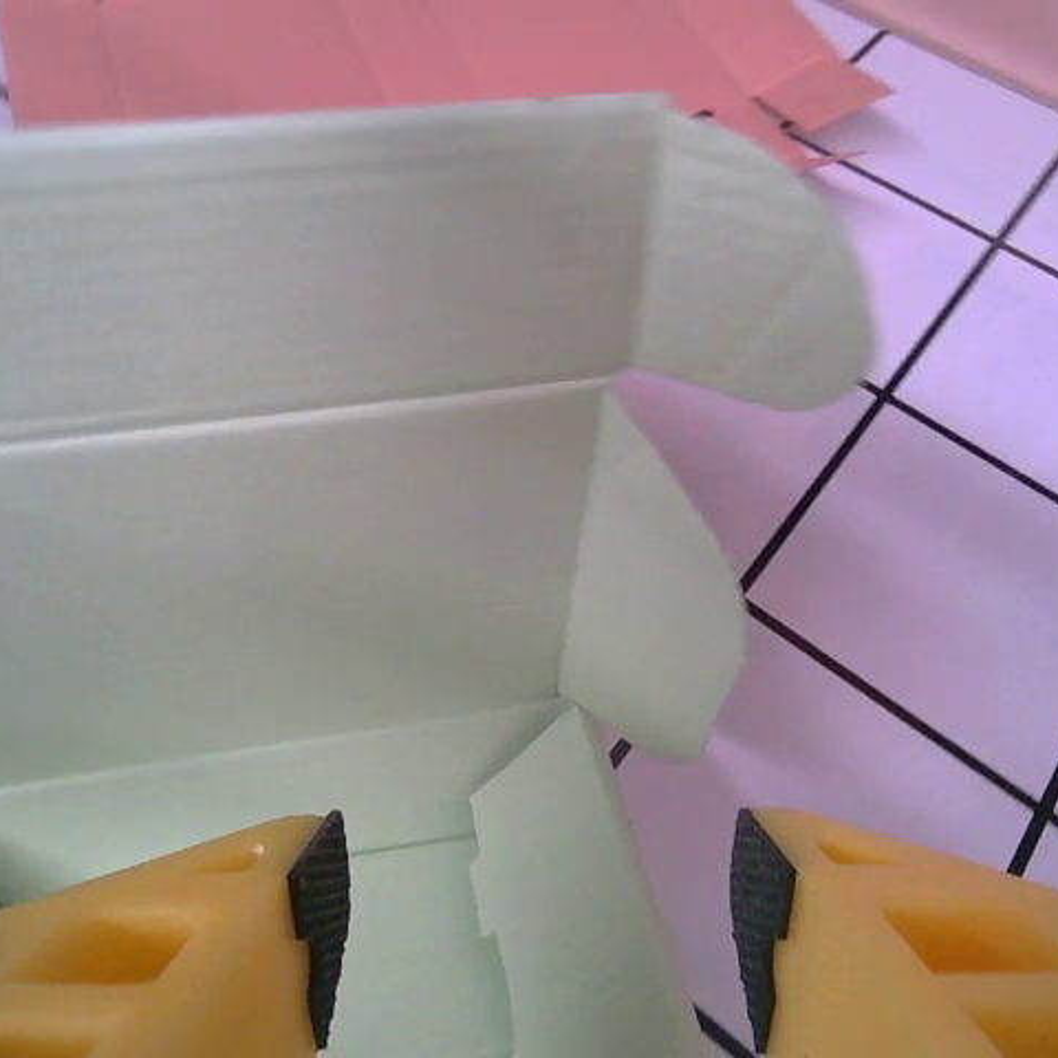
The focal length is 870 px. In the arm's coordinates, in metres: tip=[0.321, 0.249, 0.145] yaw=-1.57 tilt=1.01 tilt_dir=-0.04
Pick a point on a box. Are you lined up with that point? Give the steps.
Box: pixel (274, 516)
Going straight down, the gripper lands at: (504, 963)
Gap right in the picture ≈ -0.039 m
Gap up in the picture ≈ 0.053 m
Picture right, in the arm's axes = (cos(yaw), sin(yaw)) = (cos(-1.57), sin(-1.57)) = (0.001, -1.000)
Picture up, in the arm's axes = (-sin(yaw), cos(yaw)) = (1.000, 0.001)
Move = gap right * picture right + gap up * picture up = -0.039 * (0.001, -1.000) + 0.053 * (1.000, 0.001) = (0.053, 0.039) m
New position = tip + move = (0.321, 0.249) + (0.053, 0.039) = (0.374, 0.288) m
Distance to move = sqrt(0.053^2 + 0.039^2) = 0.066 m
Lined up (within 0.02 m)? 0.066 >= 0.02, so no
